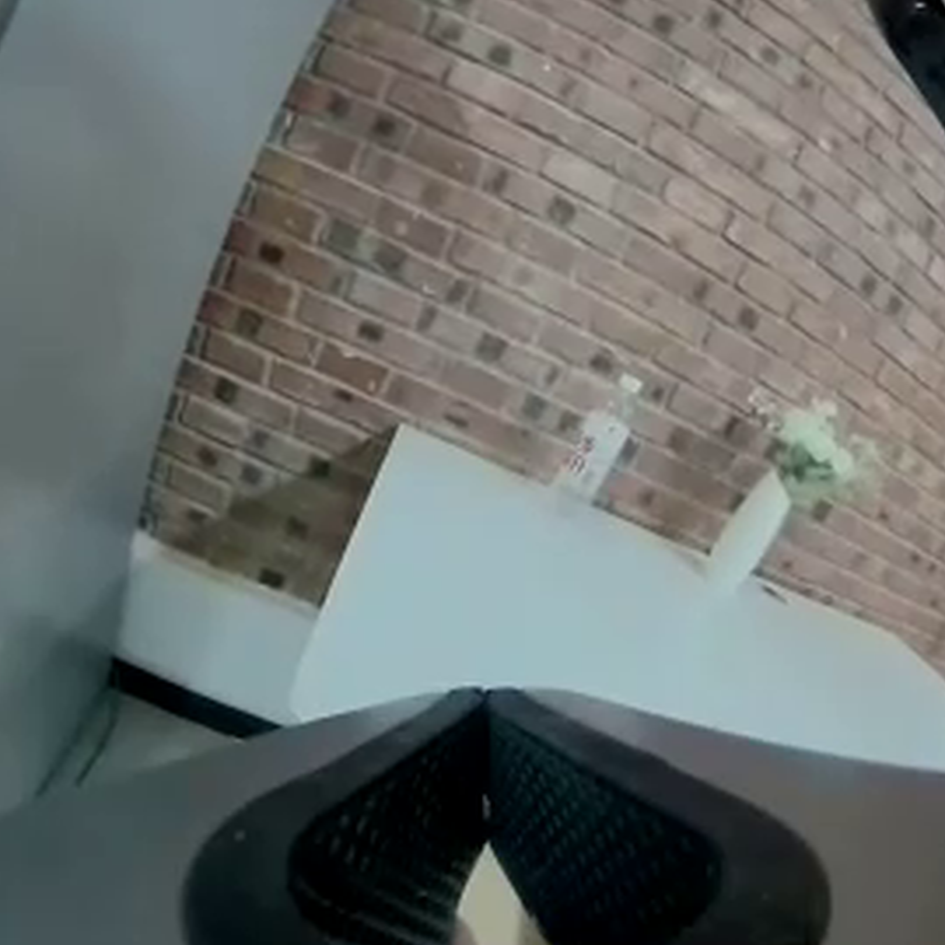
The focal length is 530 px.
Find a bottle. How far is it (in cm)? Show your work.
Location: (603, 435)
Endpoints: (570, 496), (633, 379)
Span in pixels = √((633 − 570)² + (496 − 379)²) = 133 px
Physical span ≈ 18.9 cm
Distance from the camera = focal length × physical span / span in pixels = 530 × 18.9 / 133 = 75.3 cm
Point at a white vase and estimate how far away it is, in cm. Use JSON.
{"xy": [761, 516], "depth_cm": 74.8}
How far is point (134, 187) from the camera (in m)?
0.401
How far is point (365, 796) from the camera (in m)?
0.064
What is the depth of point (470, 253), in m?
0.761
